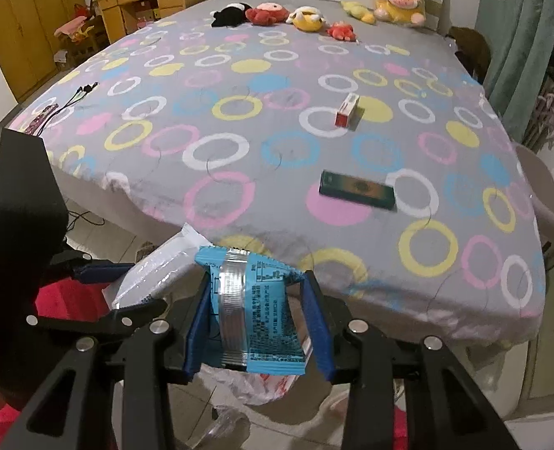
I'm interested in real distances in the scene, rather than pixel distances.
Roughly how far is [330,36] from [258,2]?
928 mm

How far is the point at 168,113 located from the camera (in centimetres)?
49.4

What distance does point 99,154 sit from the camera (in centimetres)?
42.6

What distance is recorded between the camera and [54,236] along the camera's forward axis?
0.058m

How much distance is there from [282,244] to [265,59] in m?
0.613

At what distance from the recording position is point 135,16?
158.8 centimetres

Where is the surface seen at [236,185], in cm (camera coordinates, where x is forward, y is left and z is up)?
(38.7, 6.2, 6.1)

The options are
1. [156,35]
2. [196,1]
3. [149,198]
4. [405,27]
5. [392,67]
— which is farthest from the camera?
[196,1]

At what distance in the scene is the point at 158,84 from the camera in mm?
581

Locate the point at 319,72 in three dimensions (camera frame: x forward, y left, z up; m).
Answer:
(0.618, -0.124, 0.419)

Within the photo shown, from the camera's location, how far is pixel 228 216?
0.362 meters

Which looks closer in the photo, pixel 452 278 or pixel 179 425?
pixel 452 278

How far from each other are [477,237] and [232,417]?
2.159 feet

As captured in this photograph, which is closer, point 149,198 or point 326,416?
point 149,198

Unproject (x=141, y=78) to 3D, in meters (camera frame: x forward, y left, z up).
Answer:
(0.611, 0.408, 0.446)

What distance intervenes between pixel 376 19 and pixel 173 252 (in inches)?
69.76

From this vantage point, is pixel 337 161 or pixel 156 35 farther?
pixel 156 35

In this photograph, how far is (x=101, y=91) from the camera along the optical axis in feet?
1.929

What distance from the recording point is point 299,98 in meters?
0.535

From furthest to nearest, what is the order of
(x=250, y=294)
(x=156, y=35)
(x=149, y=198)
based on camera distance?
(x=156, y=35), (x=149, y=198), (x=250, y=294)

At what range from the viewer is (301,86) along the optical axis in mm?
567

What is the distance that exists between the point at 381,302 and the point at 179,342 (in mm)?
324

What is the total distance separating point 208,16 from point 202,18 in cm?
5.0
